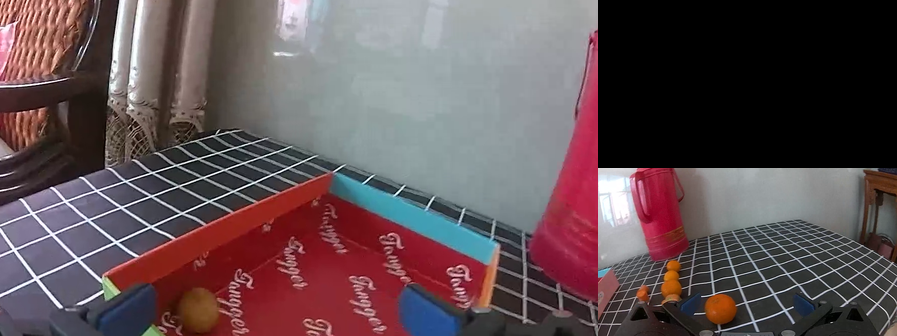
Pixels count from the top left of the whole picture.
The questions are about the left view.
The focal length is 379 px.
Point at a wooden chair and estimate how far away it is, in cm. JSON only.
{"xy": [15, 57], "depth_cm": 73.4}
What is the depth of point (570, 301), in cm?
29.3
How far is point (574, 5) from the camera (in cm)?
33.3
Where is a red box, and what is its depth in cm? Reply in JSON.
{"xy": [410, 208], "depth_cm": 30.4}
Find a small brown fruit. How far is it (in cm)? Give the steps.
Pixel: (199, 310)
Endpoints: (190, 289), (206, 334)
Size in pixels = sqrt((206 - 190)^2 + (334 - 289)^2) = 48 px
True size ≈ 2.8 cm
Distance from the camera = focal length * true size / size in pixels = 379 * 2.8 / 48 = 22.1 cm
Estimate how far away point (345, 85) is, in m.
0.545
